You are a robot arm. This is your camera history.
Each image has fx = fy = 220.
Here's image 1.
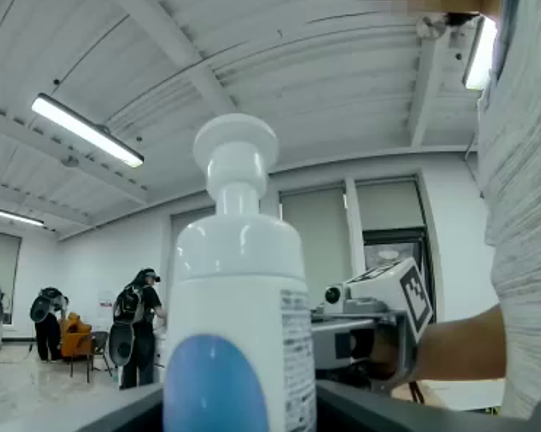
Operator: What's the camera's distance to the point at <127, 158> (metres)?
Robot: 2.02 m from the camera.
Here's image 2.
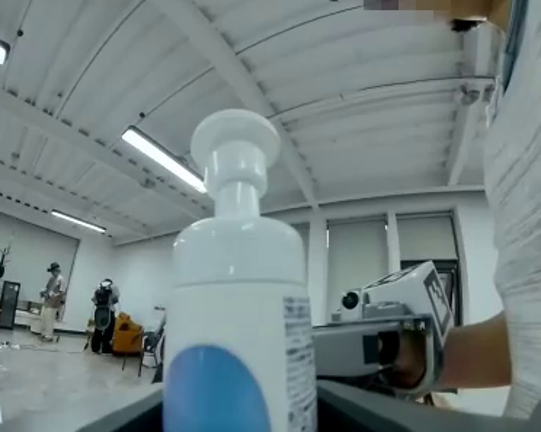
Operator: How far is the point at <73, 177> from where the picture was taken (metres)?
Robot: Somewhere near 2.84 m.
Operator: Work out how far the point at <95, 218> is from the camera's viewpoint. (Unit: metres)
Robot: Looks like 4.11 m.
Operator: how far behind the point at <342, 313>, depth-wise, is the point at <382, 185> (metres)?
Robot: By about 2.58 m.
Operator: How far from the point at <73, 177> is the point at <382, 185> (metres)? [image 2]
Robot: Around 4.56 m.
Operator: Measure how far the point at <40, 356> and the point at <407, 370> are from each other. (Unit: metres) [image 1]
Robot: approx 4.71 m
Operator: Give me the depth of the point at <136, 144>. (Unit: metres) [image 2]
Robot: 1.93 m from the camera.
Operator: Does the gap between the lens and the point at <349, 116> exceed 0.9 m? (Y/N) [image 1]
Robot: Y
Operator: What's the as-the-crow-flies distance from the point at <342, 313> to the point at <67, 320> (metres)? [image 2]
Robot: About 6.42 m apart.
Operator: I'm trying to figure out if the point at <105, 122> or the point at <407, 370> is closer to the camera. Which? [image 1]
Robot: Pretty sure it's the point at <407, 370>.
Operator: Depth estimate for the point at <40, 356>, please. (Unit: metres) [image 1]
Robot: 1.89 m.
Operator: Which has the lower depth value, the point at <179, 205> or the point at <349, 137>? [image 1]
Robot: That's the point at <349, 137>.
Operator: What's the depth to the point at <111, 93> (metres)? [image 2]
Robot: I'd estimate 1.74 m.
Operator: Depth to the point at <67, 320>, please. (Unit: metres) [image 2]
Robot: Roughly 3.55 m.
